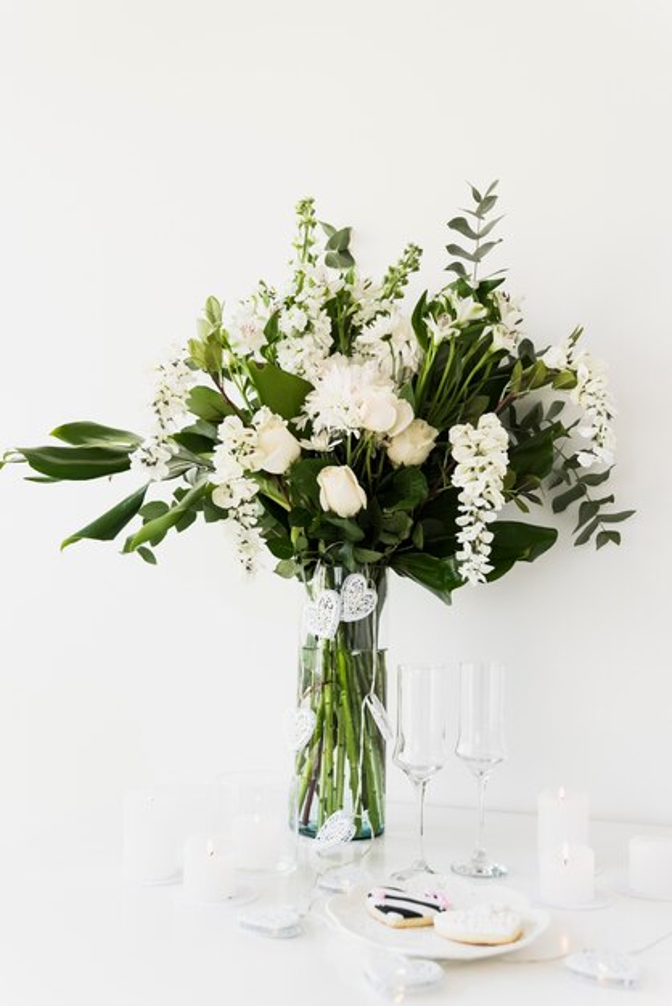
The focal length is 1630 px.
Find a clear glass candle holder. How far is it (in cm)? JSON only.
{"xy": [259, 820], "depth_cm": 175.3}
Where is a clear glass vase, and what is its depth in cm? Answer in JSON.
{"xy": [344, 703], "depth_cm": 181.3}
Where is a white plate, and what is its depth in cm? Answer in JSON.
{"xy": [425, 934], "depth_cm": 153.5}
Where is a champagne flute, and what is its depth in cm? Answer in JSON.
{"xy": [481, 749], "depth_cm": 173.0}
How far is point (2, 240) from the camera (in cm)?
236.7
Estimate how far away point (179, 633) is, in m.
2.221
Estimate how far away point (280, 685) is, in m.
2.156
